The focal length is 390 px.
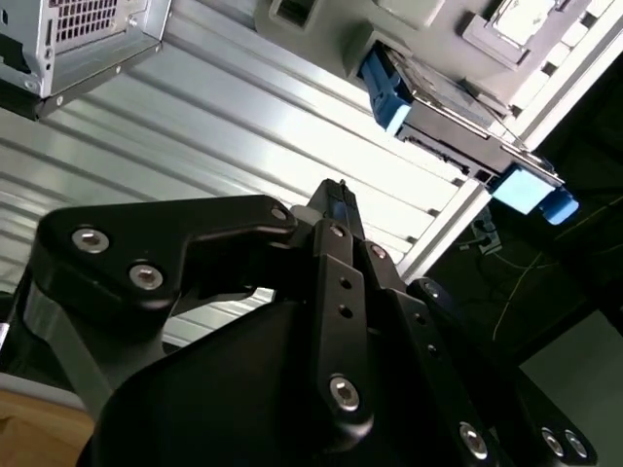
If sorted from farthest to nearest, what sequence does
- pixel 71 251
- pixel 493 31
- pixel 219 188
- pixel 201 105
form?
pixel 219 188
pixel 201 105
pixel 493 31
pixel 71 251

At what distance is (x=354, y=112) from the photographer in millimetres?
341

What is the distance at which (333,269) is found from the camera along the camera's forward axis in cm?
9.7

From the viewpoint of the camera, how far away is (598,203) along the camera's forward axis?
1.319m

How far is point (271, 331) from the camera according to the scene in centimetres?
8.0

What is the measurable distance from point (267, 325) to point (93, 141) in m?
0.357

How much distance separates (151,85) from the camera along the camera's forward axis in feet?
1.083

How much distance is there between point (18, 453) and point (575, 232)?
1769 mm

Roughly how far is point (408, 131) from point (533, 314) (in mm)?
1756

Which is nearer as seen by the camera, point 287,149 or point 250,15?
point 250,15

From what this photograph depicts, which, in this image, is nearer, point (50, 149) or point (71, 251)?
point (71, 251)

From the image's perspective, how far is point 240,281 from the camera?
0.351 ft

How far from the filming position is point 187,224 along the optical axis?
90 millimetres

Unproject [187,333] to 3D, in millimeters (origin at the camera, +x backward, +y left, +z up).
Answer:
(-512, 164, -136)

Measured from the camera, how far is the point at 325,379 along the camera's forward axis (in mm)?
65

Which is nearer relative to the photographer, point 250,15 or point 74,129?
point 250,15

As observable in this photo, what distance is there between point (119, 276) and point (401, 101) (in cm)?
14.7

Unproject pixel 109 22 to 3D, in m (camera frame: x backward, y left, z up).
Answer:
(-0.237, 0.125, 0.130)

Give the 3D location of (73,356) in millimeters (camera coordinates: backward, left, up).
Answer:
(-69, 43, -23)

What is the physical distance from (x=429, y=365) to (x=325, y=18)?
0.948ft

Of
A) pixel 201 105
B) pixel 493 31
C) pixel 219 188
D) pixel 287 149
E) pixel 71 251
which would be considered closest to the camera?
pixel 71 251

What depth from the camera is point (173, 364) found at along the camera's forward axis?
6.4cm

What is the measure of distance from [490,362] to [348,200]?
0.263ft
